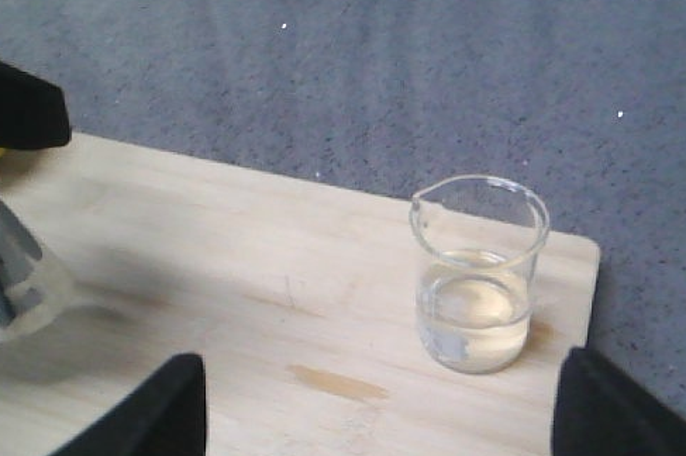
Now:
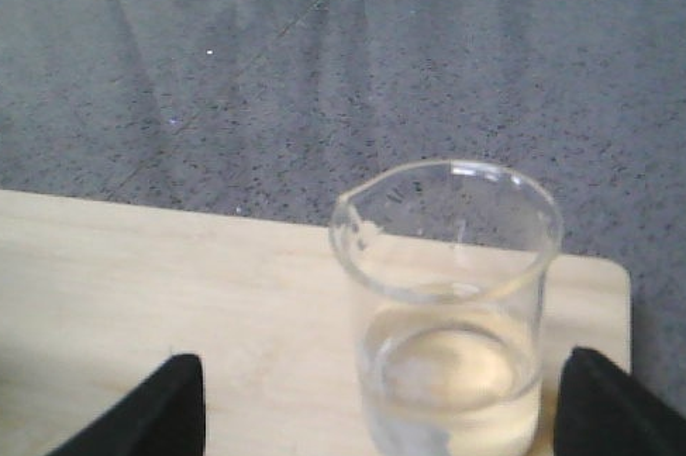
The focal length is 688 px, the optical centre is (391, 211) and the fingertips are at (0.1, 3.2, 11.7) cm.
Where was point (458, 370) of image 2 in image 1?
[478, 304]
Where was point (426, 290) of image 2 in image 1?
[464, 256]
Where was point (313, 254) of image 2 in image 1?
[379, 217]
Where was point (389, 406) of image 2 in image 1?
[436, 321]
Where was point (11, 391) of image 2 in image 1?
[183, 295]
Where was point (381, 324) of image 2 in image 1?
[432, 272]
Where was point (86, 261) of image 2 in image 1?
[218, 209]
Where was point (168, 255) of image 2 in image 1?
[277, 210]
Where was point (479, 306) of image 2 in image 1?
[496, 269]
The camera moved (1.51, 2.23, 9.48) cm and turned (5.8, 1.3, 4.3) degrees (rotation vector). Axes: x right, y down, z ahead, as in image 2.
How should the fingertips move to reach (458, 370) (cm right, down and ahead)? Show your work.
In image 1: (478, 304)
Lens distortion: small, but the point shifts too little to triangulate reliably
Estimated depth ≈ 14.1 cm
Right of the camera = (x − centre x) × depth / focal length = (458 − 391) × 14.1 / 688 = 1.4 cm
Down from the camera = (y − centre y) × depth / focal length = (370 − 211) × 14.1 / 688 = 3.3 cm
From the fingertips = (right, down, depth) − fingertips = (1.4, 3.3, 14.1) − (0.1, 3.2, 11.7) = (1.3, 0.1, 2.4) cm
Between the fingers? no
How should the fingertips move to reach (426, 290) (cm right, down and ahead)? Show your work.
In image 1: (464, 256)
Lens distortion: small
Corrected for the turn = (464, 256) rotated by (-5.8, -1.3, -4.3) degrees = (455, 321)
Shift in y = 321 − 290 = 31 px
Pixels from centre = 321 − 211 = 110 px
Depth = (focal length × move down − pixels from centre × move ahead) / shift = (688 × 2.23 − 110 × 9.48) / 31 = (1534.24 − 1042.8) / 31 = 491.44 / 31 = 15.9 cm
Right of the camera = (x − centre x) × depth / focal length = (426 − 391) × 15.9 / 688 = 0.8 cm
Down from the camera = (y − centre y) × depth / focal length = (290 − 211) × 15.9 / 688 = 1.8 cm
From the fingertips = (right, down, depth) − fingertips = (0.8, 1.8, 15.9) − (0.1, 3.2, 11.7) = (0.7, -1.4, 4.2) cm
Between the fingers? no
